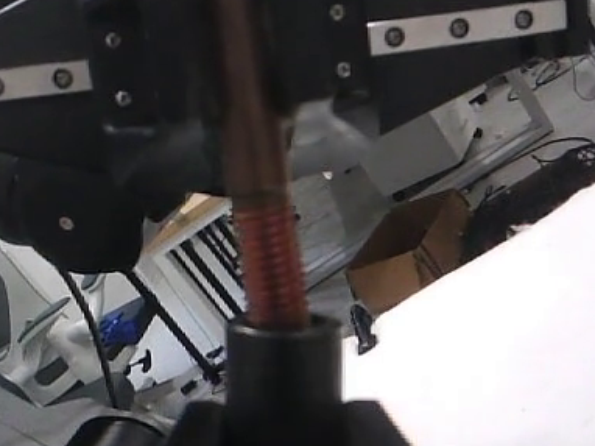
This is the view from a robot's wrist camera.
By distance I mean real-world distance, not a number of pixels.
The direct distance between the point at 517,429 and the point at 376,88 works out to 37 centimeters.
Between the dark sleeve at 284,417 and the point at 517,429, the one that lies farther from the camera is the point at 517,429.
In the depth comparison of the point at 72,376 and the point at 301,95, the closer one is the point at 301,95.
